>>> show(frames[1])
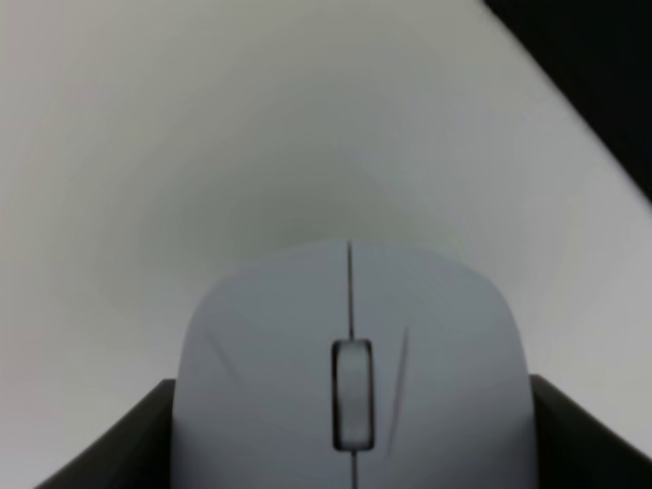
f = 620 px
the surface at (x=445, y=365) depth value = 0.096 m.
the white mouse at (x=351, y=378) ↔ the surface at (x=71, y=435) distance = 0.100 m.
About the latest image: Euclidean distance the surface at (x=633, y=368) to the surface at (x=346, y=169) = 0.086 m.
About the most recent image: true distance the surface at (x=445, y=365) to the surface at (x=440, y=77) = 0.069 m.
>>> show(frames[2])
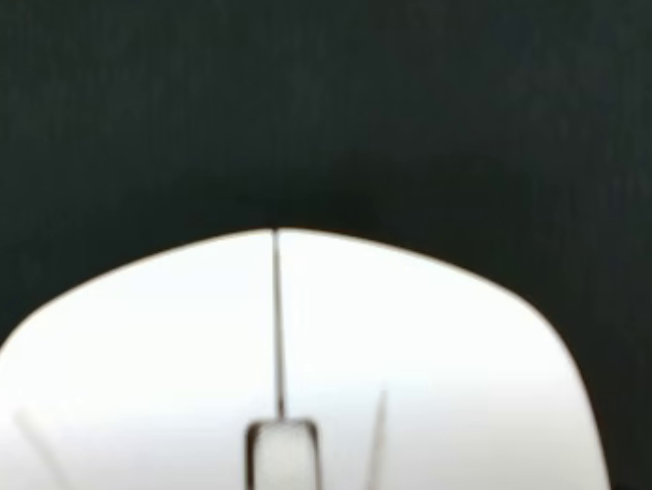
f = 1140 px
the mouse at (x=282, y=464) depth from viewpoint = 0.098 m.
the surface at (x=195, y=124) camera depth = 0.113 m.
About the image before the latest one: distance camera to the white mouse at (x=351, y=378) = 0.095 m.
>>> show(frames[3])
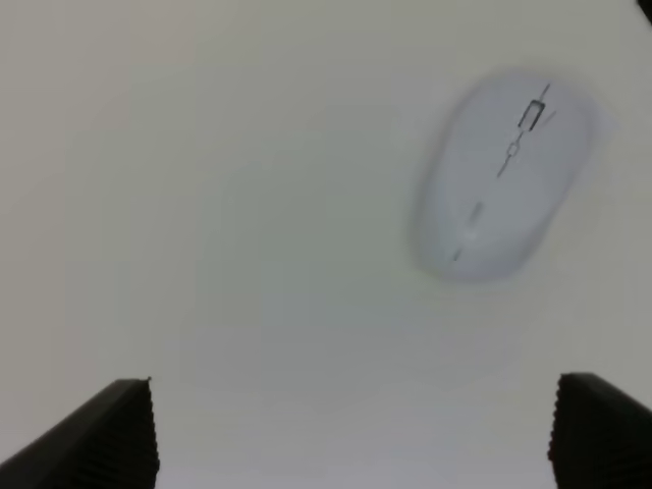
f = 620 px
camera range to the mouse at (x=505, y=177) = 0.309 m.
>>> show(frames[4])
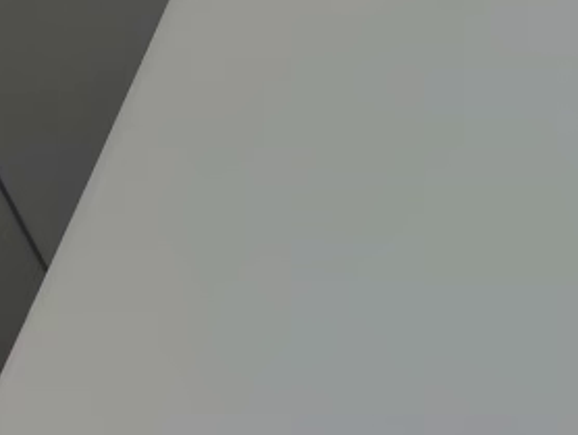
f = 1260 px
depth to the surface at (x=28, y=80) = 0.841 m.
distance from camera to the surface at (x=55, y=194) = 0.929 m.
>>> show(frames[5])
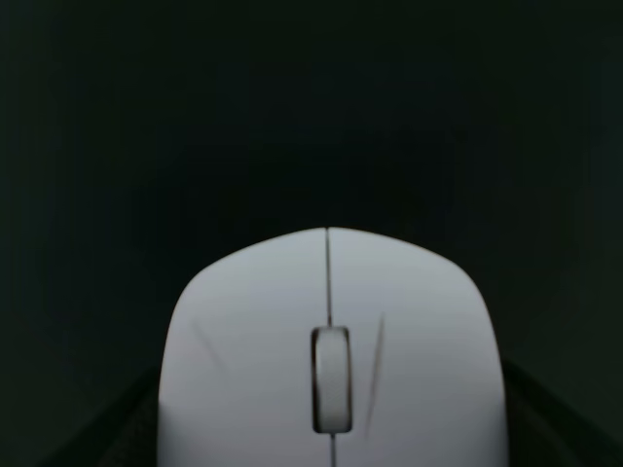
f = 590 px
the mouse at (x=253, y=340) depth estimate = 0.096 m.
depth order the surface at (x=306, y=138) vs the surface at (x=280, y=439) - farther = The surface at (x=306, y=138).
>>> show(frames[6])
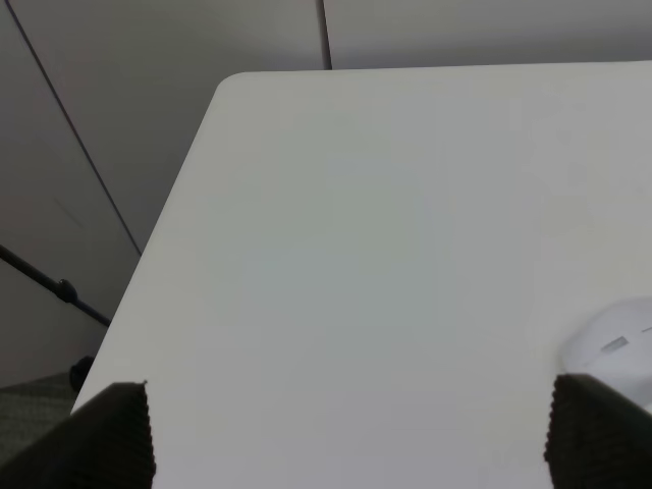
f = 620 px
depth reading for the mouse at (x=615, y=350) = 0.403 m.
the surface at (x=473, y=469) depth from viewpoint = 0.363 m.
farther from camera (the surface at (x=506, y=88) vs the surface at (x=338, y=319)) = The surface at (x=506, y=88).
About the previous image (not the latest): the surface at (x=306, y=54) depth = 0.139 m.
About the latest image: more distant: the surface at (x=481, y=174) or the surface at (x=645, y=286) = The surface at (x=481, y=174).
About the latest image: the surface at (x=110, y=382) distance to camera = 0.424 m.
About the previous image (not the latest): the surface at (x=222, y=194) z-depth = 0.145 m.
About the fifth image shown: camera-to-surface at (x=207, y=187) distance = 0.144 m.
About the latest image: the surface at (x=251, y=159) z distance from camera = 0.561 m.
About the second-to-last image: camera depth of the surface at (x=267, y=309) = 0.097 m.
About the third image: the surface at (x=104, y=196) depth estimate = 0.358 m.
